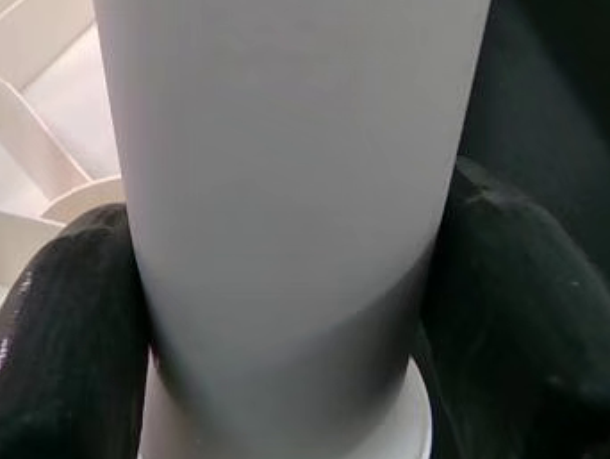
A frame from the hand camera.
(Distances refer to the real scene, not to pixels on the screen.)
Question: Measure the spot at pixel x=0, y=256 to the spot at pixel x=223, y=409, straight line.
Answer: 12.3 cm.

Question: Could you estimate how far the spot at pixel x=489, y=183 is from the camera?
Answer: 8.0 cm.

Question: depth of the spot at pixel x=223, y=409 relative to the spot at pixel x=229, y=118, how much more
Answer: 2.2 cm.

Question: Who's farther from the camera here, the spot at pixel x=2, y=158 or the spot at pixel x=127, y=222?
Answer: The spot at pixel x=2, y=158.

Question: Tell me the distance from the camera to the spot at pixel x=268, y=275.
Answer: 6.9 cm.

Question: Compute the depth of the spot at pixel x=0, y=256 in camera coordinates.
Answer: 18.3 cm.

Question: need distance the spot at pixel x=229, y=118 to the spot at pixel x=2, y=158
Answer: 19.5 cm.

